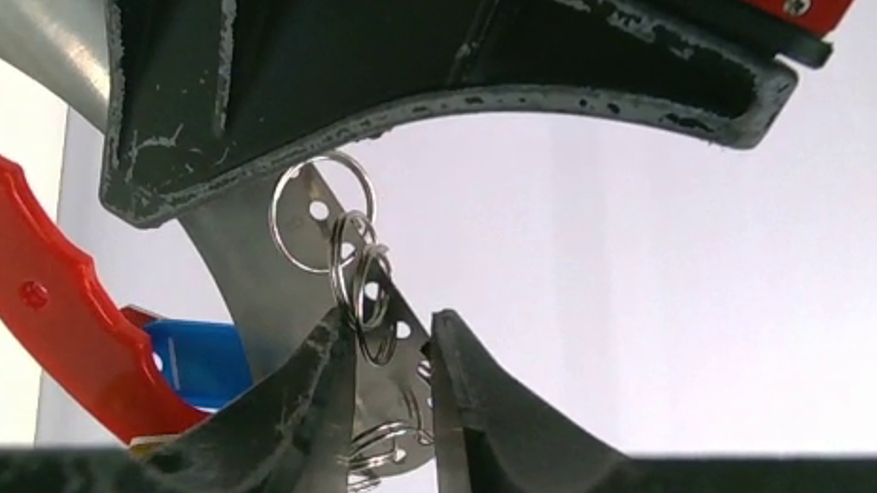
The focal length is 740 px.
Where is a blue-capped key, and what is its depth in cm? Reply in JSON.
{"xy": [205, 369], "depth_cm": 16.0}
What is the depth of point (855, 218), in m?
0.752
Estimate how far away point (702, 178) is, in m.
0.763
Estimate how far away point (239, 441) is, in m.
0.080
